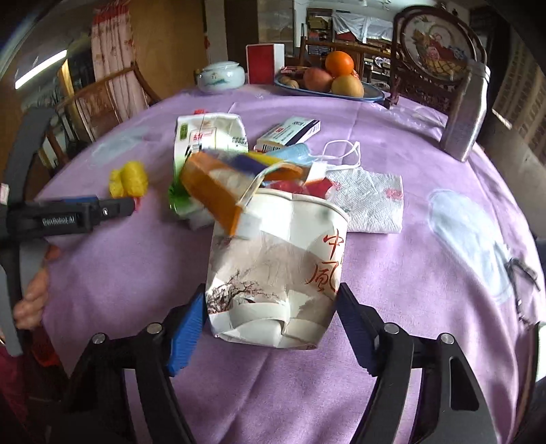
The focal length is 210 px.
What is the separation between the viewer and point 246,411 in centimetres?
8.3

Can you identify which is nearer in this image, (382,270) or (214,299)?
(214,299)

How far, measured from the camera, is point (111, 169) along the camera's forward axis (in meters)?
0.25

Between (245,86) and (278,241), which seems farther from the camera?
(245,86)

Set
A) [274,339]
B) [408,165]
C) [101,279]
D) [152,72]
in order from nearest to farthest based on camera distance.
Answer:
[274,339] < [101,279] < [408,165] < [152,72]

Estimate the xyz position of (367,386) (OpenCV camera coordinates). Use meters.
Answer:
(0.054, 0.089, 0.089)

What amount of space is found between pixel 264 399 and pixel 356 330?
63 millimetres

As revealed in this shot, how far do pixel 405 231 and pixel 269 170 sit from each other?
5.22 inches

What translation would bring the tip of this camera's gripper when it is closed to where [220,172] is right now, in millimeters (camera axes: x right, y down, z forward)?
(-37, -75, 0)

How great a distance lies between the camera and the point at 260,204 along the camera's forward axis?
0.12 m

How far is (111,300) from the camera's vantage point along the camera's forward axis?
11.9cm

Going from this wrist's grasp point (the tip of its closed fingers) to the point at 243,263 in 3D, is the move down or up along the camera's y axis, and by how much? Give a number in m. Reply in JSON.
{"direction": "up", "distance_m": 0.021}

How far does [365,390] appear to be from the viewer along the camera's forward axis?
0.09 m

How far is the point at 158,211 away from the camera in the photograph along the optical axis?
7.16 inches

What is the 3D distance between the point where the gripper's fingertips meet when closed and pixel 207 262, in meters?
0.06

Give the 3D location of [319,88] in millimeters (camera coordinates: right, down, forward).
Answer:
(108, -349, 413)

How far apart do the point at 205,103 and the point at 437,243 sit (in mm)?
507

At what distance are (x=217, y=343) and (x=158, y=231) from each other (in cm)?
11.0

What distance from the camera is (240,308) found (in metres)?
0.10

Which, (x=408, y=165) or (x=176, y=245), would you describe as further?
(x=408, y=165)

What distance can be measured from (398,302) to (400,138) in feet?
0.98

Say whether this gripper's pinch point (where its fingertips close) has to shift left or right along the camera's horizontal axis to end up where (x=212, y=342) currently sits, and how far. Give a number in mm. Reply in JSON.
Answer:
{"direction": "left", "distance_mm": 39}

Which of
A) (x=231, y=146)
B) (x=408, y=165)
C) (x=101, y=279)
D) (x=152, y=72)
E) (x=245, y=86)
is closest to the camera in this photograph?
(x=101, y=279)

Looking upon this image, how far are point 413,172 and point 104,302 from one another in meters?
0.36

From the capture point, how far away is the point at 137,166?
0.18 metres

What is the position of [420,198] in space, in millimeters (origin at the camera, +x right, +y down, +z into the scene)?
(162, -38, 191)

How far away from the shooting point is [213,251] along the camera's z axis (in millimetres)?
114
